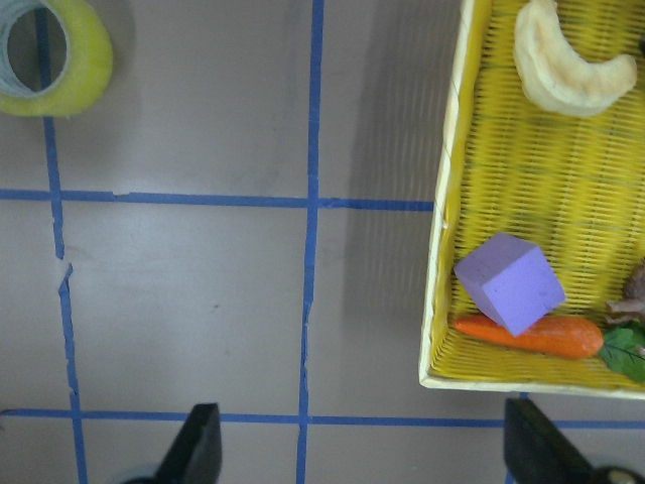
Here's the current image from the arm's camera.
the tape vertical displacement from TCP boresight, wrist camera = 16.8 cm up
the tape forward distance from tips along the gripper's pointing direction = 25.2 cm
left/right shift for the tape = 22.0 cm to the left
